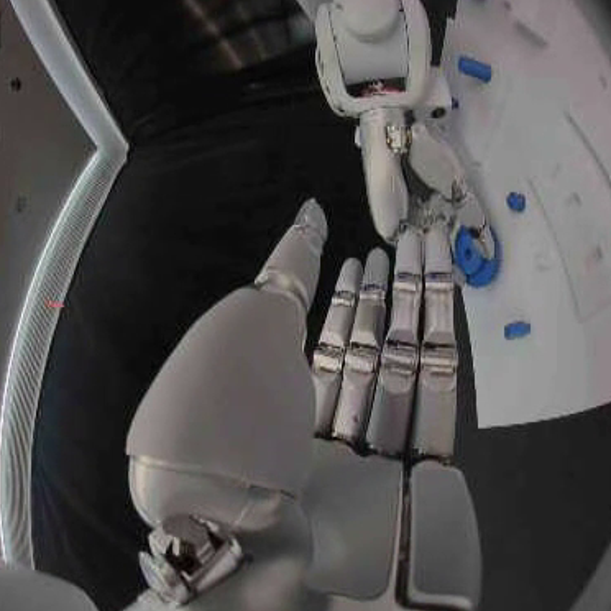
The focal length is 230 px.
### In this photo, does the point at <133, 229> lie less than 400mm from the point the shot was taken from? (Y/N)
N

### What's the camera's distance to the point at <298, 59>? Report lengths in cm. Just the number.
92.6

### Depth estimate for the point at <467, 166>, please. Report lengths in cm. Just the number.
23.9

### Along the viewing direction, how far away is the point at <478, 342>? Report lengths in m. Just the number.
0.237

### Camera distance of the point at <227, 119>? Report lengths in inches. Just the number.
41.2

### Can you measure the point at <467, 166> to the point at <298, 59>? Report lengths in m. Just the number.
1.155

